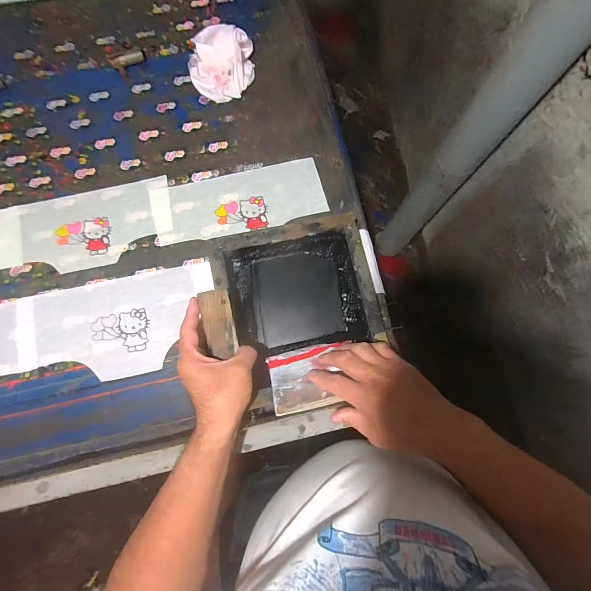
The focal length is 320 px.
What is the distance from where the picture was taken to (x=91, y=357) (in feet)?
1.571

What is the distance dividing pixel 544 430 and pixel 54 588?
1951 millimetres

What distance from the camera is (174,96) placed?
1.950 ft

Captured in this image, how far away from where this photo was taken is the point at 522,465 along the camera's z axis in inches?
13.64

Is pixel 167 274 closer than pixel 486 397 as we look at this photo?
Yes

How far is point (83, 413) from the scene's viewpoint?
1.551 ft

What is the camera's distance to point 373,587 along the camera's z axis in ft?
0.831

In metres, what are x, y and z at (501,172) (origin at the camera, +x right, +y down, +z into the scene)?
(0.570, -0.341, 0.893)

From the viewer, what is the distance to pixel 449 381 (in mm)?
1154

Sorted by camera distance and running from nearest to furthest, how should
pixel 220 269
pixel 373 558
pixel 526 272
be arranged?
pixel 373 558, pixel 220 269, pixel 526 272

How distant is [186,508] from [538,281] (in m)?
0.891

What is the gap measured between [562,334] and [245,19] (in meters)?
0.963

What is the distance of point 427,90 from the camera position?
1.260 metres

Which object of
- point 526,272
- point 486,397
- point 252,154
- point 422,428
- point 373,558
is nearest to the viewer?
point 373,558

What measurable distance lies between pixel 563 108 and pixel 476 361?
70.5 cm

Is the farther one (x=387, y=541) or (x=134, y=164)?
(x=134, y=164)

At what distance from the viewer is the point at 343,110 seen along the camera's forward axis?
1754mm

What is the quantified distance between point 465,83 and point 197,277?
106.0 cm

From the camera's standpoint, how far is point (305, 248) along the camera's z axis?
1.698 ft

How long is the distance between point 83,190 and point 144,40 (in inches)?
13.04

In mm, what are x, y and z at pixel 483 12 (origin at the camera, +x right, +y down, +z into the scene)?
(522, -785, 896)

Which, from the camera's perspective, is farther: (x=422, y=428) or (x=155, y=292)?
(x=155, y=292)

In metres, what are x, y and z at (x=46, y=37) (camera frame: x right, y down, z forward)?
(-0.489, -0.506, 0.633)
